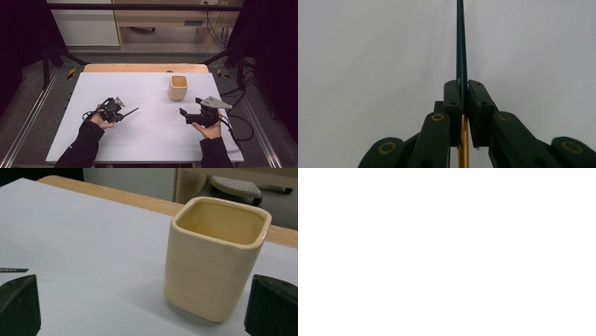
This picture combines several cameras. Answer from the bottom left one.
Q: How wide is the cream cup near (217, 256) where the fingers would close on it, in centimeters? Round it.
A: About 8 centimeters.
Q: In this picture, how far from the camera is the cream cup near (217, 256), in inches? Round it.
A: About 8 inches.
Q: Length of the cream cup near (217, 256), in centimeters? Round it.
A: About 13 centimeters.
